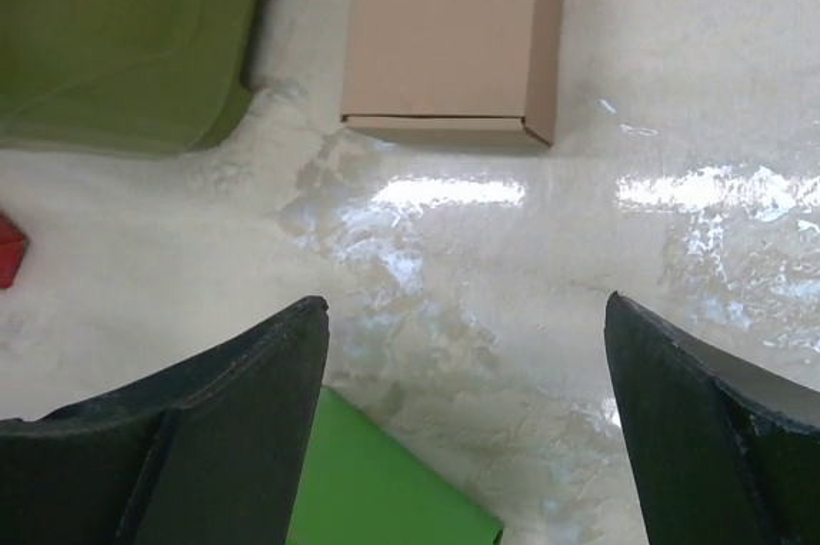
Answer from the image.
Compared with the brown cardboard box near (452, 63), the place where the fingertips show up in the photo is lower.
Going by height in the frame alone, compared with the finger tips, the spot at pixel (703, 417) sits lower.
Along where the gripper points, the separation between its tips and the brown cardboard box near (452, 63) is 136 millimetres.
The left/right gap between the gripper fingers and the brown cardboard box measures 6 millimetres left.
